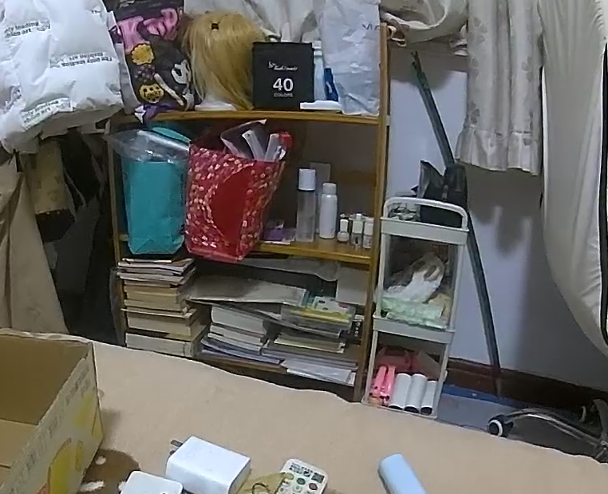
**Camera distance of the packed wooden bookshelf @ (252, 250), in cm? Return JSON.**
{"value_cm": 114.6}

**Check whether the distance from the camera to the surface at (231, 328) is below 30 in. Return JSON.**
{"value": false}

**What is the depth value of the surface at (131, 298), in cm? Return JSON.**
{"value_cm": 126.3}

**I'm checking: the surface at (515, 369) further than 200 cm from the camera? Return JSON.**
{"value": false}

